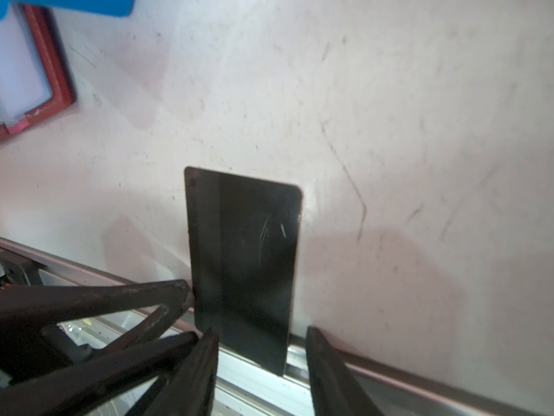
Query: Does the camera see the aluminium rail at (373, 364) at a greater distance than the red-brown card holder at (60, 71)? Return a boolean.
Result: False
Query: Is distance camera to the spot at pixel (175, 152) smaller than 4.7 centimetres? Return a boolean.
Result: False
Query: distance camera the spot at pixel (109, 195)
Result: About 12.8 centimetres
